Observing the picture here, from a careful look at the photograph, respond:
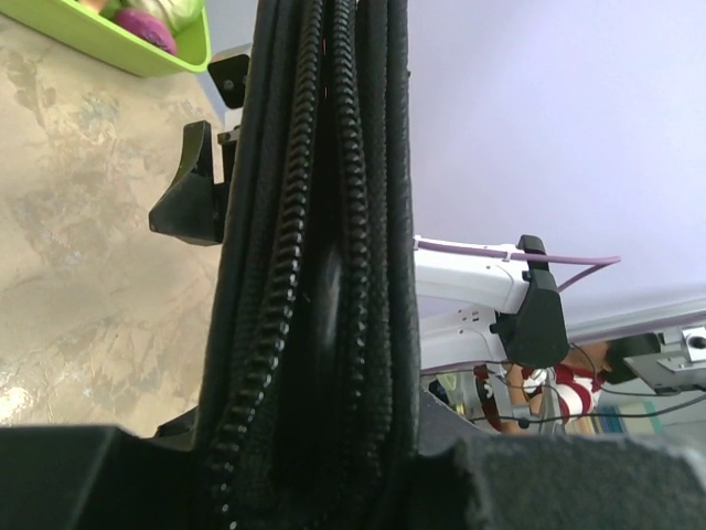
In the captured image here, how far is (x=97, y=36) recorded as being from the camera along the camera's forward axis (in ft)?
1.48

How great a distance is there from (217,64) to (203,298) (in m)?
0.32

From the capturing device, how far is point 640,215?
0.71 meters

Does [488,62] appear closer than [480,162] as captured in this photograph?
Yes

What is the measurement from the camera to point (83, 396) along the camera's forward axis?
390mm

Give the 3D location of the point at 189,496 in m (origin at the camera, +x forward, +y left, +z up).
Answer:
(0.052, 0.021, -0.028)

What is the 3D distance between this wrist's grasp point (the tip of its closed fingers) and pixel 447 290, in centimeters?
32.2

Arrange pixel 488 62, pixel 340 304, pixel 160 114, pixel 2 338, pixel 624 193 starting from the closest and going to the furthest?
pixel 340 304, pixel 2 338, pixel 160 114, pixel 488 62, pixel 624 193

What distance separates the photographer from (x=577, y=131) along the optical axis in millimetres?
658

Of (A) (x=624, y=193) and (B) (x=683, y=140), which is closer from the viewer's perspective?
(B) (x=683, y=140)

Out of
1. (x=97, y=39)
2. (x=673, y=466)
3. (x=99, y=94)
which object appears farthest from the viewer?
(x=99, y=94)

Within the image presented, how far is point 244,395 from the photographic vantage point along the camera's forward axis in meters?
0.06

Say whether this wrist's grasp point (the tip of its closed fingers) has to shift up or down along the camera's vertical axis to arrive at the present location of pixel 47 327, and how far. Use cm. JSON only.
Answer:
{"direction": "down", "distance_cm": 2.8}

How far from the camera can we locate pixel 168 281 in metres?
0.52

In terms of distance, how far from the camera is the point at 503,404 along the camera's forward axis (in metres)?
0.94

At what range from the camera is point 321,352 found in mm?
74

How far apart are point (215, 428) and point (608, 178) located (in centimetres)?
76.9

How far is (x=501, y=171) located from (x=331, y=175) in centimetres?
69.0

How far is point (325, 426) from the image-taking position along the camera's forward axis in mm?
71

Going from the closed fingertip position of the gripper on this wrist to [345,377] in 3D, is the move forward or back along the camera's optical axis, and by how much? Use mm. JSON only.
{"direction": "back", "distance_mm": 78}

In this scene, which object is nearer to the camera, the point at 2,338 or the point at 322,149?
the point at 322,149

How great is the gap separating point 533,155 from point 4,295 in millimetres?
696

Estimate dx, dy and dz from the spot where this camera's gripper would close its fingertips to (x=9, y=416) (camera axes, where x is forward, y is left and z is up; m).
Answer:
(0.186, 0.268, -0.092)

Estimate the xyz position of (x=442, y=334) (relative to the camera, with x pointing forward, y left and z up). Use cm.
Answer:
(51.8, -10.0, -7.9)

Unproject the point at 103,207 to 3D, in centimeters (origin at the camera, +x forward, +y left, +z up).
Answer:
(46.1, 27.8, 6.6)

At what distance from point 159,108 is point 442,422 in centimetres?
63.3
